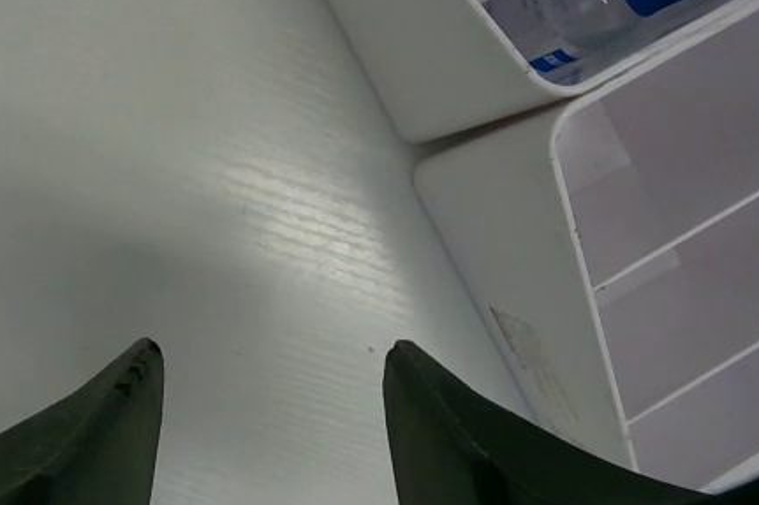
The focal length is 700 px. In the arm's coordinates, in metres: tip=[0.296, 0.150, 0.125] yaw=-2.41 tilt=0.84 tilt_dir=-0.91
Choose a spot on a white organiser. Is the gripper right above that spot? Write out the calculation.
White organiser: at (414, 85)
Spot straight below the gripper: (250, 301)
Error right in the image ≈ 0.056 m
Error up in the image ≈ 0.079 m
Image right, in the arm's axes = (cos(yaw), sin(yaw)) = (cos(-2.41), sin(-2.41)) = (-0.744, -0.668)
Image up, in the arm's axes = (-sin(yaw), cos(yaw)) = (0.668, -0.744)
Move = error right × image right + error up × image up = 0.056 × (-0.744, -0.668) + 0.079 × (0.668, -0.744) = (0.011, -0.096) m
New position = tip + move = (0.296, 0.150) + (0.011, -0.096) = (0.307, 0.054) m
Length of the move = √(0.011² + (-0.096)²) = 0.097 m
Lined up (within 0.02 m)? 0.097 ≥ 0.02, so no
